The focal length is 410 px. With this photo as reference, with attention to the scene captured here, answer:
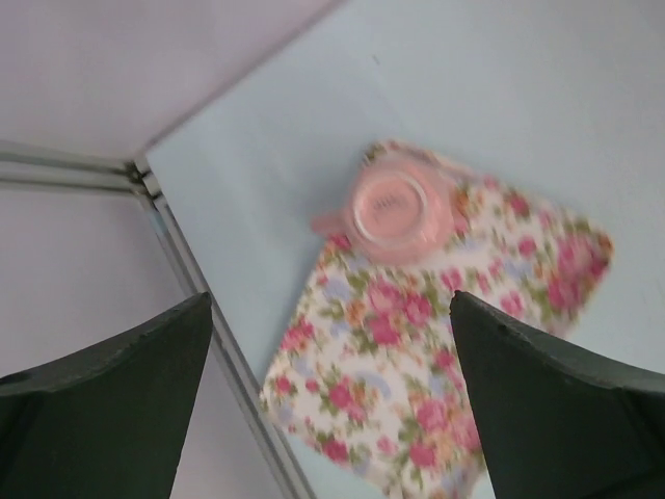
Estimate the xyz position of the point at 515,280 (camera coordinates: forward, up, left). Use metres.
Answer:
(0.341, -0.023, -0.152)

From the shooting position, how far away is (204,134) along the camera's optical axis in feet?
1.372

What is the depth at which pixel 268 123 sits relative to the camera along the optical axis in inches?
15.56

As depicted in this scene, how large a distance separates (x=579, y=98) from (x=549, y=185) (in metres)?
0.071

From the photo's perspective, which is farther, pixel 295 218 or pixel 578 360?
pixel 295 218

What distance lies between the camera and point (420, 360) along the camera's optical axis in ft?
1.212

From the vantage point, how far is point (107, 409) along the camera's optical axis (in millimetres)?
81

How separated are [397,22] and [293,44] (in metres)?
0.099

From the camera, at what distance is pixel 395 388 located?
0.378 m

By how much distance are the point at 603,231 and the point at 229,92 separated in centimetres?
36.0

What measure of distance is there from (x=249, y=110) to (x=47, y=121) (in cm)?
17.4

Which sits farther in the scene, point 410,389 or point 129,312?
point 129,312

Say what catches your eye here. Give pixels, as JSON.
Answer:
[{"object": "pink mug", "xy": [393, 211]}]

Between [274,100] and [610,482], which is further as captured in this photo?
[274,100]

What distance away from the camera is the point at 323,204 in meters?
0.385

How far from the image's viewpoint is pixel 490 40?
1.092ft

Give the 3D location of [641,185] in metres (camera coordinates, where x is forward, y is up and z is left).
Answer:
(0.310, 0.052, -0.236)

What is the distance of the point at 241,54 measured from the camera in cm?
38.0
